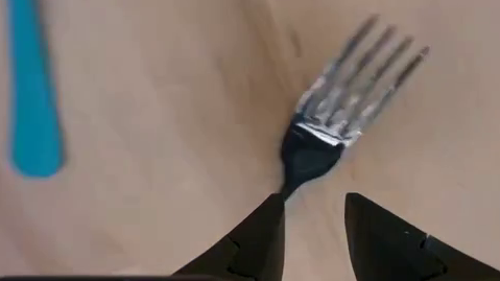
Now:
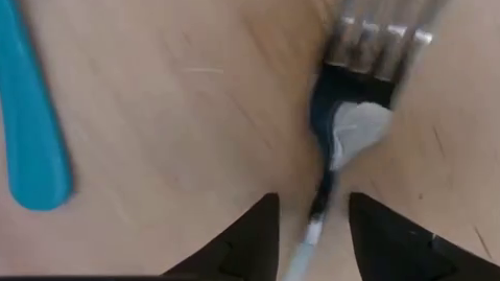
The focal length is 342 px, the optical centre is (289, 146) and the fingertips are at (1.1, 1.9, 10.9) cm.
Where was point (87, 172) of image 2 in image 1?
[77, 151]
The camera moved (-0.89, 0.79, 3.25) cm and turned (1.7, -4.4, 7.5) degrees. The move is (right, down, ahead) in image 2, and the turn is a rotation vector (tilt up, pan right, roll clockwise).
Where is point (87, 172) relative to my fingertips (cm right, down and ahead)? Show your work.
In image 1: (77, 151)
Lens distortion: small
Corrected for the turn = (77, 151) rotated by (-1.7, 4.4, -7.5) degrees = (114, 186)
Disparity in x = 114 - 87 = 27 px
Pixels from centre = 114 - 289 = -175 px
Depth = (focal length · move right - pixels from centre · move ahead) / disparity = (342 · (-0.89) - (-175) · 3.25) / 27 = (-304.38 - (-568.75)) / 27 = 264.37 / 27 = 9.8 cm
Right of the camera = (x - centre x) · depth / focal length = (87 - 289) · 9.8 / 342 = -5.8 cm
Down from the camera = (y - centre y) · depth / focal length = (172 - 146) · 9.8 / 342 = 0.7 cm
Offset = (right, down, depth) - fingertips = (-5.8, 0.7, 9.8) - (1.1, 1.9, 10.9) = (-6.9, -1.2, -1.1) cm
Would the fingertips close on that exact spot? no
